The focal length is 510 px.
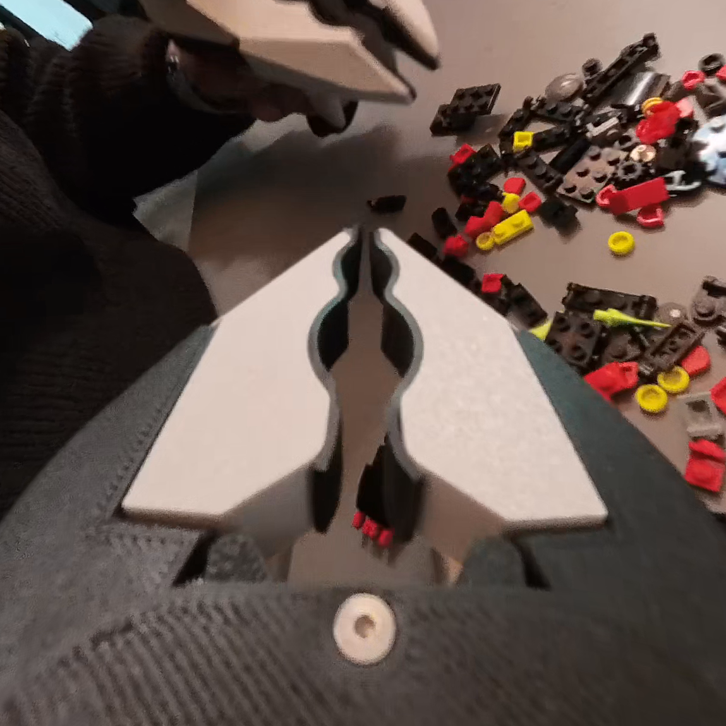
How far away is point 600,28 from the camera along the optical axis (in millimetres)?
206

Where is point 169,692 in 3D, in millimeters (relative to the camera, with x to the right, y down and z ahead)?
(-17, 28, 52)

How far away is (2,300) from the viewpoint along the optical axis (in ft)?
0.772

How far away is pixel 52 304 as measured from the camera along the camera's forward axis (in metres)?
0.260

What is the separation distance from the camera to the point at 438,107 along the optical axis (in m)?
0.255

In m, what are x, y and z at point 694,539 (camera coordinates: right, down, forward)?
(0.040, 0.020, 0.066)

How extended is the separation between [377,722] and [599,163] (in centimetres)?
19.6

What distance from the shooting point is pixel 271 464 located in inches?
2.90

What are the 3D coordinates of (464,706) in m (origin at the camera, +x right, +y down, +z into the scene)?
(0.009, 0.029, 0.051)

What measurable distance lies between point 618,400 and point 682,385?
1.8 centimetres

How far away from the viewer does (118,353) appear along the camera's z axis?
0.266m

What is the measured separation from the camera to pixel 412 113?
26.7cm

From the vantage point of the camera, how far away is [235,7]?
0.523 ft

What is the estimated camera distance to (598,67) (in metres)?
0.197
